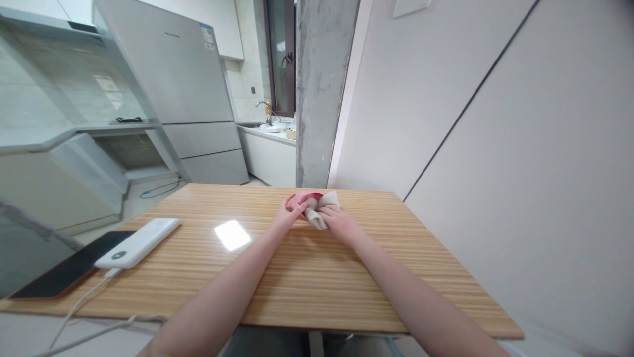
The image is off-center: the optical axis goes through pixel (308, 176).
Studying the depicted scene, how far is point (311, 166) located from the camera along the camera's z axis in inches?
34.73

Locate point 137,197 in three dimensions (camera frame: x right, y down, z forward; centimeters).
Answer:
(-193.4, 32.2, 173.5)

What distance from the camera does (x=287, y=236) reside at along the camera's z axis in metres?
0.402

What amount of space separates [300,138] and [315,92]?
27.7 centimetres

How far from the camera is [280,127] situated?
1.359 metres

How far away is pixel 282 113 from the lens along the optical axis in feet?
6.406

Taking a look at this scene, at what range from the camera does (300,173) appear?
986 millimetres

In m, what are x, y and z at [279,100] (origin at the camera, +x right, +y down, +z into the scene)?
(-0.350, -1.273, 1.938)

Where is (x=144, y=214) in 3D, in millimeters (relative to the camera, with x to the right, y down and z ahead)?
(-489, 153, 460)

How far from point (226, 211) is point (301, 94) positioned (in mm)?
714

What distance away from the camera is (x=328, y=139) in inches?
27.44

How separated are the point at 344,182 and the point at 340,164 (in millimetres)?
145

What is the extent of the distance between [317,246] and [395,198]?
403mm

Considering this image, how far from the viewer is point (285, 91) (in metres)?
1.838

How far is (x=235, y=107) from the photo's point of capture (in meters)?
2.242

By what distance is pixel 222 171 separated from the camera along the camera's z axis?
5.178 ft

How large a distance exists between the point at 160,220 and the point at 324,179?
690 mm
